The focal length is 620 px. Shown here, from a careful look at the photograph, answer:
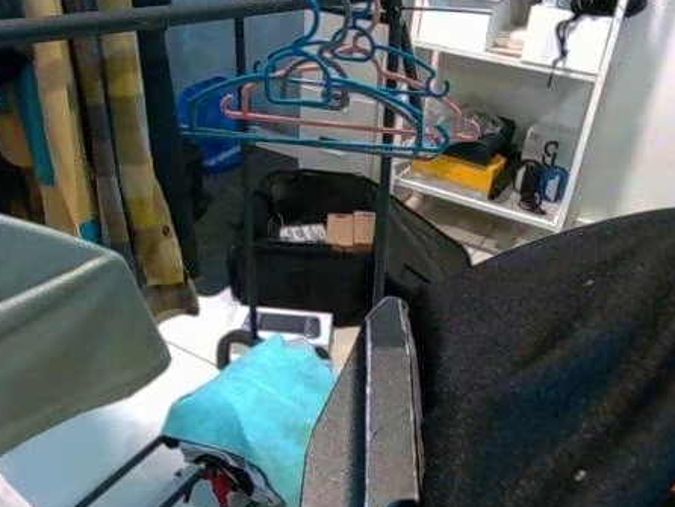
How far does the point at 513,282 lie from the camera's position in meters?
0.095

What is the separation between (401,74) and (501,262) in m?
0.675

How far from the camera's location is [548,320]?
9.1cm

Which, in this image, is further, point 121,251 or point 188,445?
point 188,445

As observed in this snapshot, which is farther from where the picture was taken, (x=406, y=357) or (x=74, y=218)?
(x=74, y=218)

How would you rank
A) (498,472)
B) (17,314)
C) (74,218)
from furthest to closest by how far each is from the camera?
(74,218)
(17,314)
(498,472)

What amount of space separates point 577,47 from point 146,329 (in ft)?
4.990

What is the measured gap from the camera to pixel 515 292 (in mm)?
93

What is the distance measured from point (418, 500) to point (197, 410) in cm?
105.7

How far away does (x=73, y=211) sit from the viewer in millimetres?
566

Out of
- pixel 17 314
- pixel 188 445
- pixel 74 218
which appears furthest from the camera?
pixel 188 445

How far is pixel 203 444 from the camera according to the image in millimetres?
1025

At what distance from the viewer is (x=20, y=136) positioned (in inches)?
22.80

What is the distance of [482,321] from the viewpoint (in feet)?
0.291

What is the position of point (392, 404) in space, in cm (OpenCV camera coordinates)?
(0.7, 1.8, 7.4)

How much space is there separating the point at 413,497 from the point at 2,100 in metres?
0.606

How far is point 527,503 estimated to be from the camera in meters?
0.075

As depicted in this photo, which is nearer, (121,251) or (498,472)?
(498,472)

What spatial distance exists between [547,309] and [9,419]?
410 millimetres

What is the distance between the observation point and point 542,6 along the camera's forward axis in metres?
1.604

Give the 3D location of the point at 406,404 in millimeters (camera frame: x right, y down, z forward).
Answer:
(8, 18, 74)

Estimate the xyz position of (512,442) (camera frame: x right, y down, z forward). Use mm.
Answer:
(22, 24, 77)
